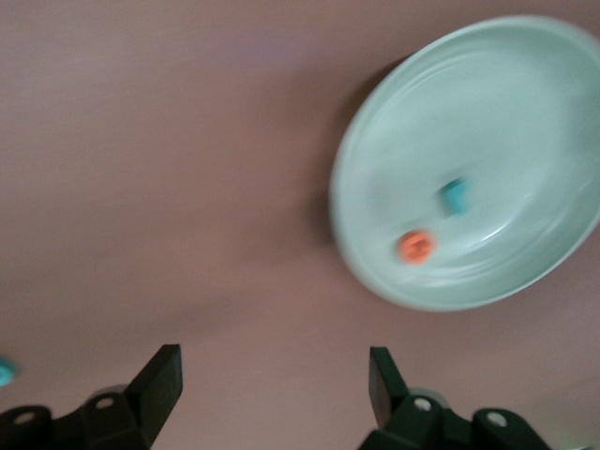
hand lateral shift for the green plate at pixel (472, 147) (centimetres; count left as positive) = -12.8
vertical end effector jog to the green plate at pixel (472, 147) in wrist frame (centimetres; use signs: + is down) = -10.3
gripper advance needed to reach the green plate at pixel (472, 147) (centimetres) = 9.6
